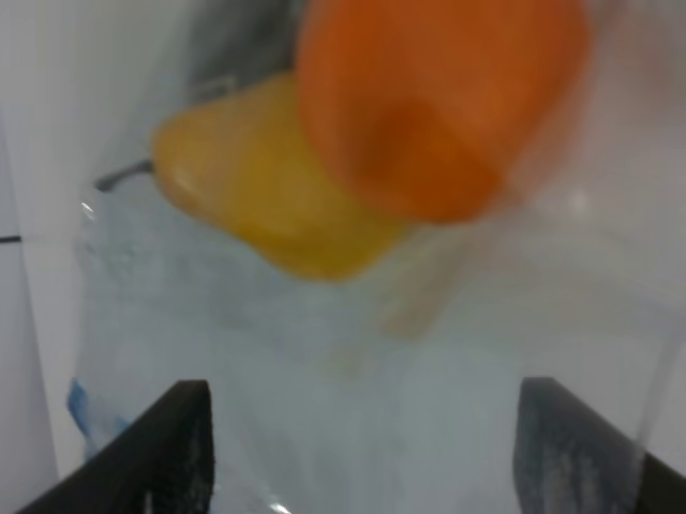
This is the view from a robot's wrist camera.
How far into the scene is point (549, 316), counting from the camera (m)? Round it.

0.19

what is distance of point (251, 345) to the camera
(Unit: m) Round it.

0.31

What is the depth value of point (461, 411) (m)? Round it.

0.22

Depth order question: does point (194, 374) come after point (457, 350) going away from the camera? Yes or no?

Yes

Distance of point (457, 328) from the lens (m)? Round it.

0.22

Depth to point (467, 446), please. (Unit: m) Round it.

0.22

